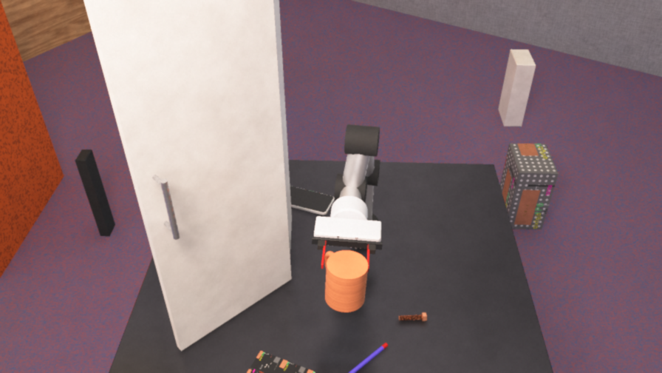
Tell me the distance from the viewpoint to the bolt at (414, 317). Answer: Somewhere near 1.19 m.
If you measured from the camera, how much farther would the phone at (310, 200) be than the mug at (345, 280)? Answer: The phone at (310, 200) is farther by 0.51 m.
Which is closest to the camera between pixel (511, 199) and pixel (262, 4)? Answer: Pixel (262, 4) is in front.
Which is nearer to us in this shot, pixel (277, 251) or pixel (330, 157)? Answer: Pixel (277, 251) is nearer the lens.
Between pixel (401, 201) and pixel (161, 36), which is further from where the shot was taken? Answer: Pixel (401, 201) is more distant.
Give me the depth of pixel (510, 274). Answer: That's 1.29 m.
